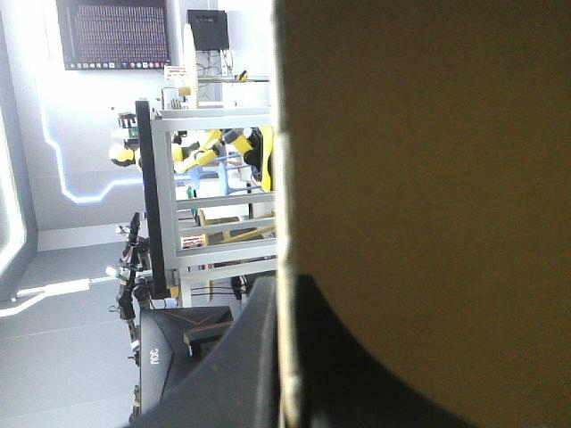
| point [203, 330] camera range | 149.7 cm. |
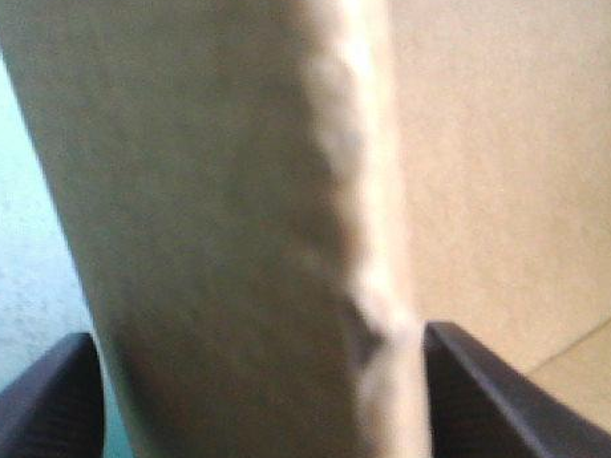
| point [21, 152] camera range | 37.7 cm. |
